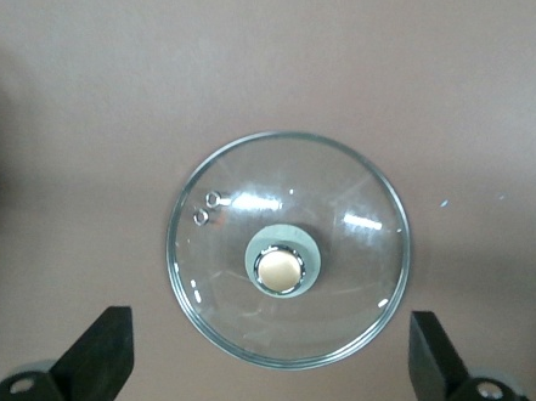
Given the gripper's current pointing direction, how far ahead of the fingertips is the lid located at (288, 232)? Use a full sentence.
The approach depth from the fingertips to the lid located at (288, 232) is about 10.7 inches.
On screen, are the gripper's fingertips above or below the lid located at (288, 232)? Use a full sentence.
The gripper's fingertips appear below the lid located at (288, 232) in the frame.
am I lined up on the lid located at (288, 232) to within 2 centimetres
no
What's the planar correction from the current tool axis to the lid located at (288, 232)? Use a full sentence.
Aligning the claw with the lid located at (288, 232) in gripper coordinates takes 0.1 inches to the left and 1.2 inches down.
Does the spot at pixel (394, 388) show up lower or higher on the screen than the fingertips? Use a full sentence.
In the image, the spot at pixel (394, 388) appears lower than the fingertips.
